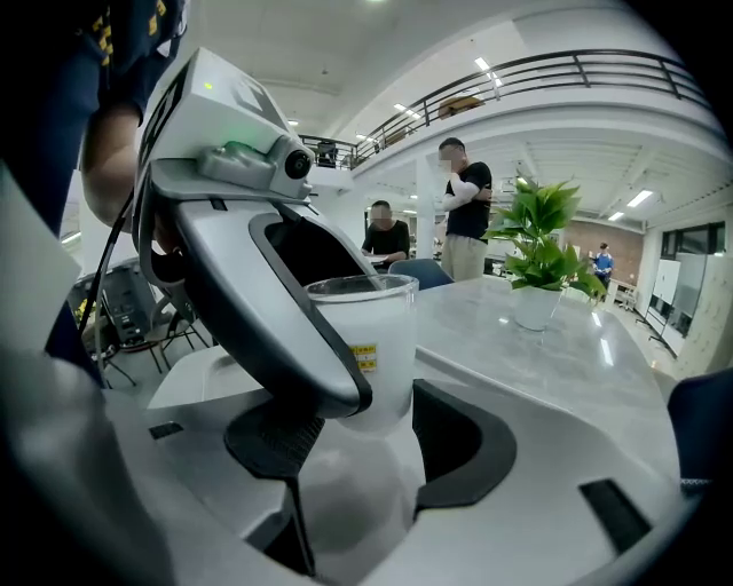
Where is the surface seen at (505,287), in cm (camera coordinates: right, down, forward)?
(57.5, -2.4, 60.6)

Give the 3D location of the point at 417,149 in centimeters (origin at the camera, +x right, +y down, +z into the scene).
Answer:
(88.8, -255.2, 246.6)

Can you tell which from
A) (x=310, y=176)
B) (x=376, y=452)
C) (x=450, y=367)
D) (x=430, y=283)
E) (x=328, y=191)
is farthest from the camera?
(x=328, y=191)

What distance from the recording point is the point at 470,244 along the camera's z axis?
3.673 feet

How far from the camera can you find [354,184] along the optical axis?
447.4 centimetres

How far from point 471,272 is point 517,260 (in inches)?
38.29

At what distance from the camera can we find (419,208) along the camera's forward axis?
2820mm

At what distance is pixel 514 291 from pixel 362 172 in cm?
471.3

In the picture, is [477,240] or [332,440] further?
[477,240]

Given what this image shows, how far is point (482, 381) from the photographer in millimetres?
162

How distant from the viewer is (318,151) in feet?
12.728

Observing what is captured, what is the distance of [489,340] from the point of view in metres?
0.282

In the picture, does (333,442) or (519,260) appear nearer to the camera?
(333,442)

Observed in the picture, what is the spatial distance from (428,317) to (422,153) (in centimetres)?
331.7

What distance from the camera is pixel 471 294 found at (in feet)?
1.786

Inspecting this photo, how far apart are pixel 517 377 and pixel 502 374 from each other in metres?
0.024

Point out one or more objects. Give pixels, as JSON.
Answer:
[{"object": "cup", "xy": [372, 345]}]

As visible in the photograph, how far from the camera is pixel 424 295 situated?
551 mm
